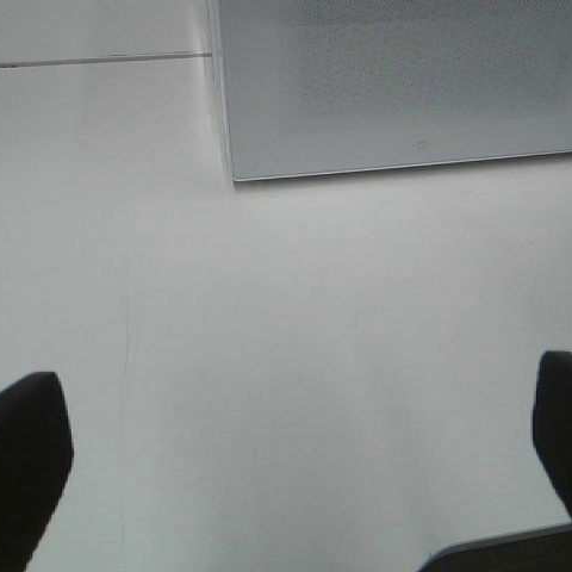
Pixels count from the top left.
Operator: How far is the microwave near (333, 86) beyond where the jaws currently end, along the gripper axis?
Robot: Around 401mm
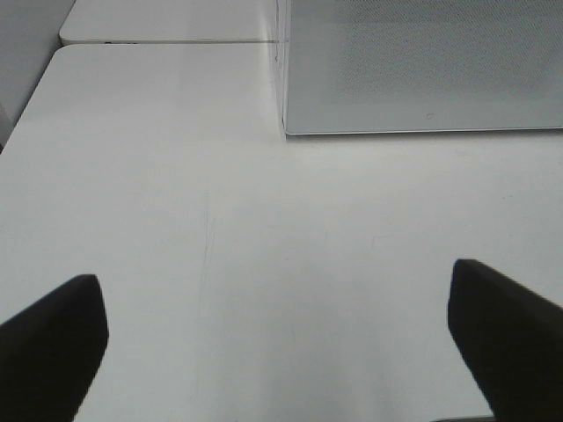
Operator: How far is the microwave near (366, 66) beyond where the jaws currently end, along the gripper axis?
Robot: Around 389mm
